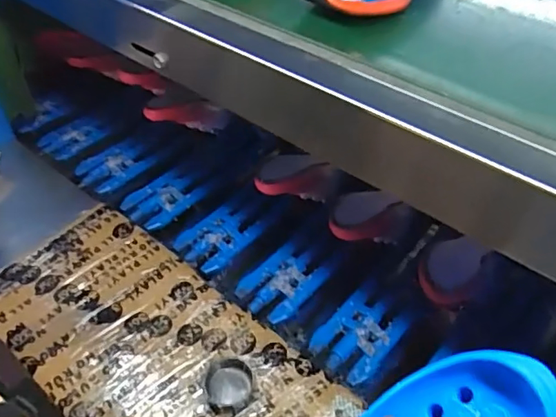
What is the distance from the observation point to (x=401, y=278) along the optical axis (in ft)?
2.639

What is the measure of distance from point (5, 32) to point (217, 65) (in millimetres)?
660

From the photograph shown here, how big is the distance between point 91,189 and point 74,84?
0.859 ft

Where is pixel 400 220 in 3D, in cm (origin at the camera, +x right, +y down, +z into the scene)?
(18.6, 1.8, 81.1)

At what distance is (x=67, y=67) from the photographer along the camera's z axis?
1053mm

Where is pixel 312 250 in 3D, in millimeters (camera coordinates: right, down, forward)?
(56, 67, 856)

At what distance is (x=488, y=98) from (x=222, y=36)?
245 mm

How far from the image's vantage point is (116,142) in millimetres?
1034

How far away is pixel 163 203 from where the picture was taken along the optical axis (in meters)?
0.916

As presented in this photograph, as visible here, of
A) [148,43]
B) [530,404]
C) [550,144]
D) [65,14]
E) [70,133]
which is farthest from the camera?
[70,133]

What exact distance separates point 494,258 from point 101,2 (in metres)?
0.597

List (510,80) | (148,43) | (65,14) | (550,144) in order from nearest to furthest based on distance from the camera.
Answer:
(550,144)
(510,80)
(148,43)
(65,14)

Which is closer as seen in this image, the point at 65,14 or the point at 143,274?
the point at 65,14

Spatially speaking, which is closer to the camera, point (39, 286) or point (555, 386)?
point (555, 386)

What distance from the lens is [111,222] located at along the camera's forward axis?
2.778 feet

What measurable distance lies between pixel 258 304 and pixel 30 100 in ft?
2.199

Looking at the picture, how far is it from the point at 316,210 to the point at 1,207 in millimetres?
601

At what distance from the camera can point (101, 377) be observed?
0.678 meters

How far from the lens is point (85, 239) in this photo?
0.829 meters

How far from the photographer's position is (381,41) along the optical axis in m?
0.489

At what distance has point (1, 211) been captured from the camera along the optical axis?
3.360ft

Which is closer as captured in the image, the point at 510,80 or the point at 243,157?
the point at 510,80

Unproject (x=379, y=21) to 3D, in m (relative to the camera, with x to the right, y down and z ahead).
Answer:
(0.097, -0.180, 0.507)
